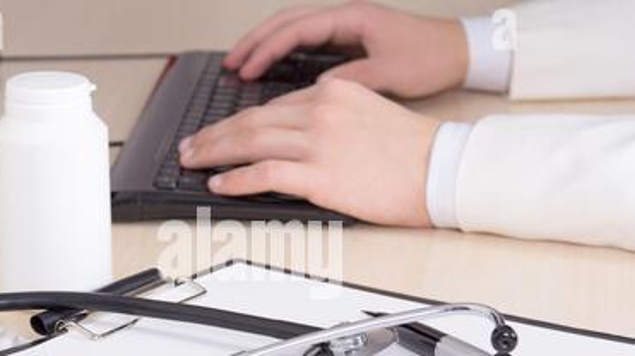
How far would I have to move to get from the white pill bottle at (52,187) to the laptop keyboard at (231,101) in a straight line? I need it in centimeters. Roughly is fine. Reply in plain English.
The straight-line distance between the white pill bottle at (52,187) and the laptop keyboard at (231,101) is 42 centimeters.
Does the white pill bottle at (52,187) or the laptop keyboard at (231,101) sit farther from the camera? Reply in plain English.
Of the two, the white pill bottle at (52,187) and the laptop keyboard at (231,101), the farther is the laptop keyboard.
